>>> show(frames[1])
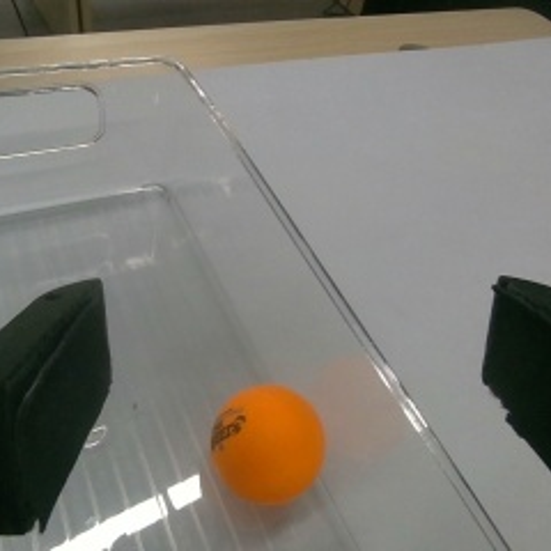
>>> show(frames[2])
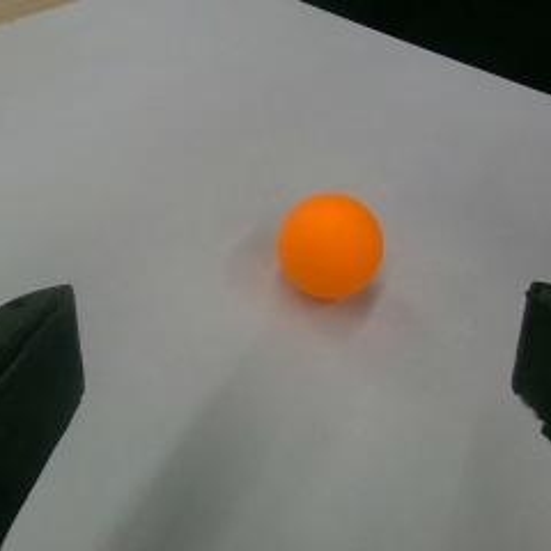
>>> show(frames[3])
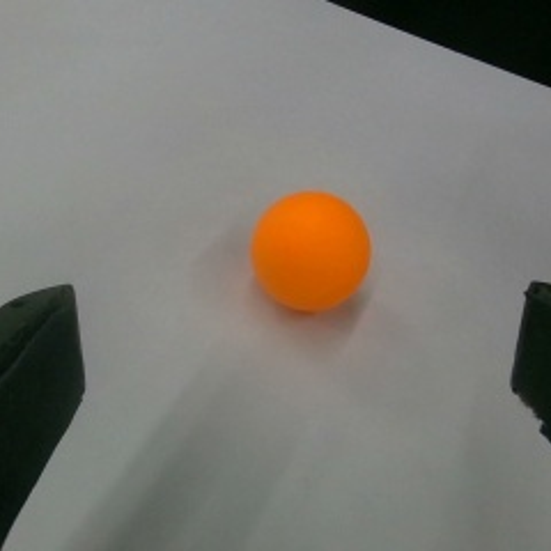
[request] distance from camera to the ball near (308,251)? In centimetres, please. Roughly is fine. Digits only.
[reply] 15
